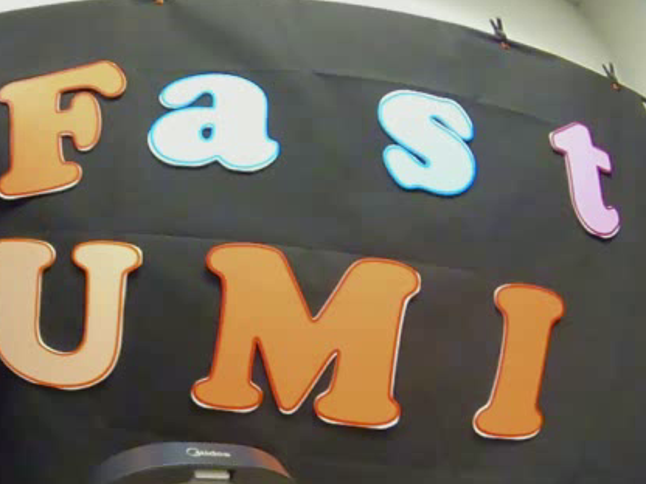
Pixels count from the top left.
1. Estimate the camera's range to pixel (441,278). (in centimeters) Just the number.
90.0
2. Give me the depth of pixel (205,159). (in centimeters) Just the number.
89.4
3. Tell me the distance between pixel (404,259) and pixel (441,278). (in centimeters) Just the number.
8.0
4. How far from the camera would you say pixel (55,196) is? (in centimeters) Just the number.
84.6
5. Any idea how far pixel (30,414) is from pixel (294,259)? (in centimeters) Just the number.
62.3
